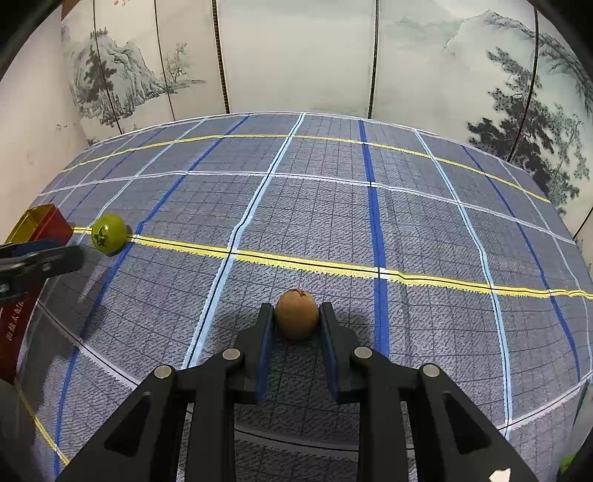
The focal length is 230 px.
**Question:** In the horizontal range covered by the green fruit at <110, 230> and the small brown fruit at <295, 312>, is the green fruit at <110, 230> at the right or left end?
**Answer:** left

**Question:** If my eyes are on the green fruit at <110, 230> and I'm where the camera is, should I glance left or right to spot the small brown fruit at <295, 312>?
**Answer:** right

